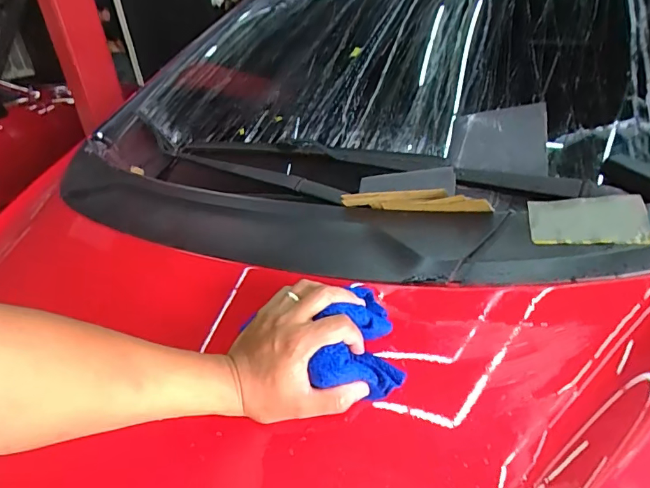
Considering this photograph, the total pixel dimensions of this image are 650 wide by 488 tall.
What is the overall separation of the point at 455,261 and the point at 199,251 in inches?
13.64

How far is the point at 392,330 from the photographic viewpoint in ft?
1.513

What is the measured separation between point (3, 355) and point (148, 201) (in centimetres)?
60.4

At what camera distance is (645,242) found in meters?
0.485

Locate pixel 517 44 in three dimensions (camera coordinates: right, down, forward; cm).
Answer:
(35.5, -36.7, 83.5)

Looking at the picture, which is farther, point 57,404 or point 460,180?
point 460,180

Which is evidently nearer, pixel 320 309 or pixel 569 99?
pixel 320 309

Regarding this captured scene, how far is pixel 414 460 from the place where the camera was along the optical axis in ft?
1.275

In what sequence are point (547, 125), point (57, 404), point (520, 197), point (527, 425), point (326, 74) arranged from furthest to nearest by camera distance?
point (326, 74), point (547, 125), point (520, 197), point (527, 425), point (57, 404)

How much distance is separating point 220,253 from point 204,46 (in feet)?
3.524

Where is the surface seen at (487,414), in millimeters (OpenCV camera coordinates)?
(144, 152, 403)

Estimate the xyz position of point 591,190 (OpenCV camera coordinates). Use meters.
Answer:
(0.329, -0.066, 0.561)

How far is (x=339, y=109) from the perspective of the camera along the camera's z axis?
2.911 feet

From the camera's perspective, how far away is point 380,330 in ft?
1.478

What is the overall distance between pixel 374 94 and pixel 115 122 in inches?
33.46

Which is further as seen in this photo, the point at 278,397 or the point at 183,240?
the point at 183,240

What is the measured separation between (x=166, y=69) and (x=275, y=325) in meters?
1.264

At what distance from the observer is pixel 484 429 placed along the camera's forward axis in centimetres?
39.5

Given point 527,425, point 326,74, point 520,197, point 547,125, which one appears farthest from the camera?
point 326,74

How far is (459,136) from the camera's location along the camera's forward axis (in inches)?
28.47

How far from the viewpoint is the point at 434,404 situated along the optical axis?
0.414m

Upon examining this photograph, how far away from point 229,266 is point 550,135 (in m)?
0.514

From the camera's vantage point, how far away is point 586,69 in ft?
2.402
